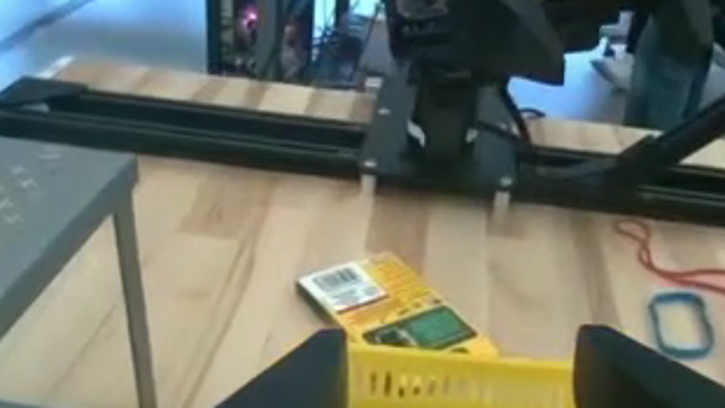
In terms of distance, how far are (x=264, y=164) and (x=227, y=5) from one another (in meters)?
2.02

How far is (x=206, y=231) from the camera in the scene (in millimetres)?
541

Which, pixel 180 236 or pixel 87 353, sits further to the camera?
pixel 180 236

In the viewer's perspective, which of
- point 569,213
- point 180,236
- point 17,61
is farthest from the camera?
point 17,61

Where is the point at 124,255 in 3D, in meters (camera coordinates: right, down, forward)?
(-0.096, 0.021, 0.311)

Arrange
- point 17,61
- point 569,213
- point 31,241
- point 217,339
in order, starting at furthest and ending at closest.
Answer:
point 17,61
point 569,213
point 217,339
point 31,241

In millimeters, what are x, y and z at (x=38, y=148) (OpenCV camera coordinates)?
(-126, -22, 300)

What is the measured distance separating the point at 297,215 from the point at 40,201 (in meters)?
0.31

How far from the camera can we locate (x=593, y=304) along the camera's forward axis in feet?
1.63

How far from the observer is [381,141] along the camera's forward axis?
0.64 metres

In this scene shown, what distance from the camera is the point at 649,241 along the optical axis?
22.50 inches

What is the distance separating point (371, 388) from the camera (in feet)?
1.19

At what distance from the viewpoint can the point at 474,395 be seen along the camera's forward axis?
1.182 feet

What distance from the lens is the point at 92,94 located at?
2.266 ft

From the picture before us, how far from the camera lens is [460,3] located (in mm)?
338

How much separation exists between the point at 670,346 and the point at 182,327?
0.982 feet

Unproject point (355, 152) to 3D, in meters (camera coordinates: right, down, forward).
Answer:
(-0.005, -0.042, 0.630)

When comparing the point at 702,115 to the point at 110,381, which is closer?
the point at 110,381

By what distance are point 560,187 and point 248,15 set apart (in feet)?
6.72

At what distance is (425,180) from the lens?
0.60 m

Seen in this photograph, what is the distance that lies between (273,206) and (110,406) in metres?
0.23

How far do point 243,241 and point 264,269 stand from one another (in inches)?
1.44

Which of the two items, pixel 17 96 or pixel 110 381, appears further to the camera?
pixel 17 96
